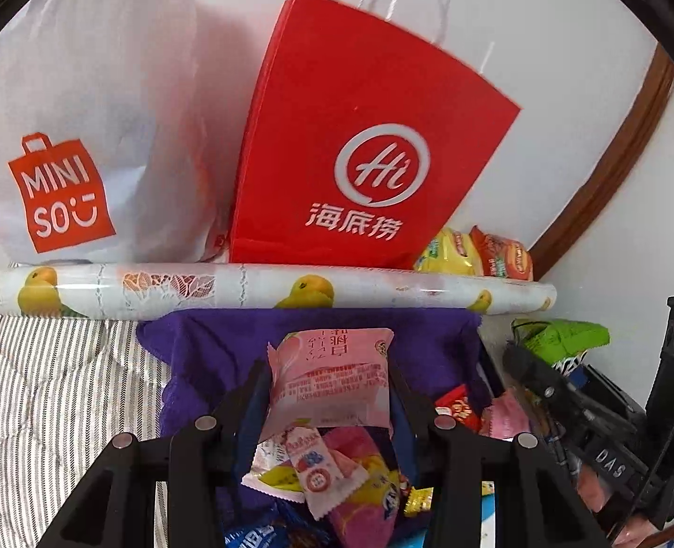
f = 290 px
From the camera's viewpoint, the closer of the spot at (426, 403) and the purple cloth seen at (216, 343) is the spot at (426, 403).
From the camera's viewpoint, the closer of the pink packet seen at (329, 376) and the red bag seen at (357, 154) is the pink packet.
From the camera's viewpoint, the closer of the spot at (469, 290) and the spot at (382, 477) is the spot at (382, 477).
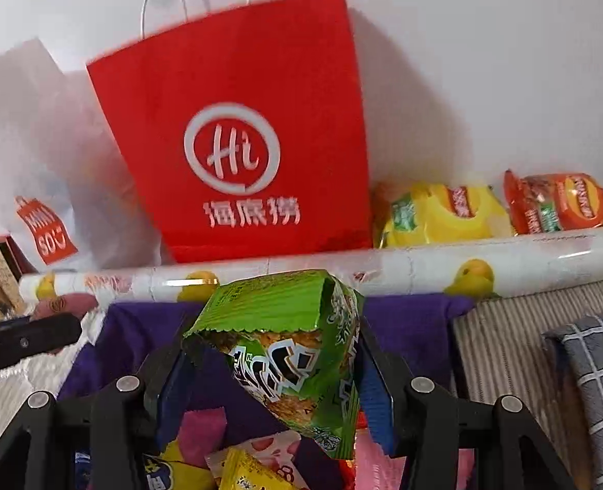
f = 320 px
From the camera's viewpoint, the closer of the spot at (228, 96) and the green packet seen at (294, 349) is the green packet seen at (294, 349).
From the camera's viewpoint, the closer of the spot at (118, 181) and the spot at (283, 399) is the spot at (283, 399).
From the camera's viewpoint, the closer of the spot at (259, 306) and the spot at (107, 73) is the spot at (259, 306).
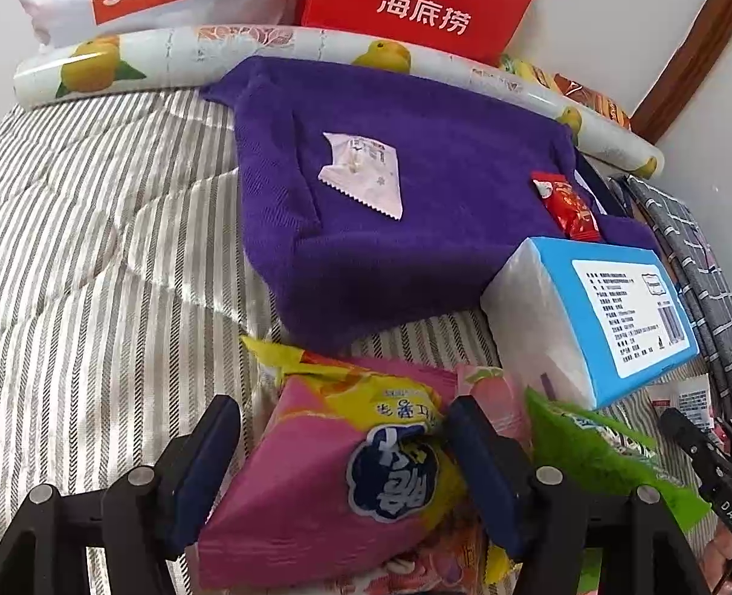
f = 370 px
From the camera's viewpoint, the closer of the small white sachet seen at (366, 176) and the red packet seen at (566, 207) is the small white sachet.
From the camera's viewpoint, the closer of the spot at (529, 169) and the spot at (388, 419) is the spot at (388, 419).
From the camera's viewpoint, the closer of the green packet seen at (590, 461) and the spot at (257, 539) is the spot at (257, 539).
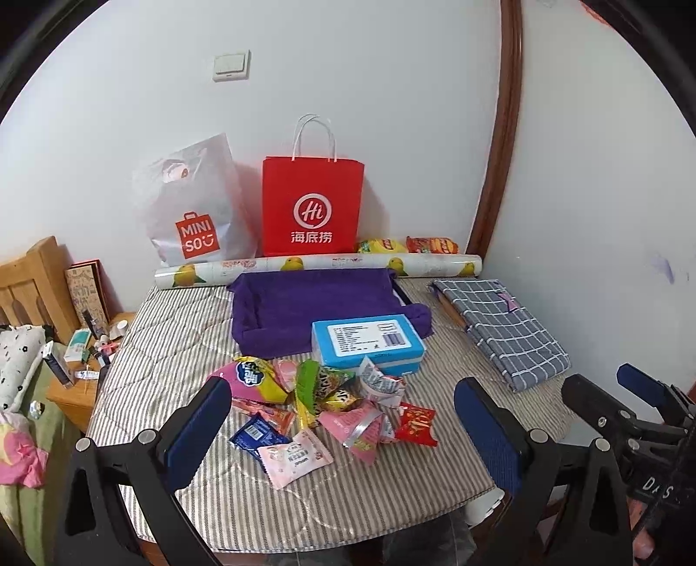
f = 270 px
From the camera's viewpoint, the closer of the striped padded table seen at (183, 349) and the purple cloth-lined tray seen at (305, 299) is the striped padded table.
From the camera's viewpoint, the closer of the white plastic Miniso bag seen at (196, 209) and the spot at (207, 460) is the spot at (207, 460).
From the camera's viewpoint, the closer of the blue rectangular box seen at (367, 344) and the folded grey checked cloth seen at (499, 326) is the blue rectangular box.
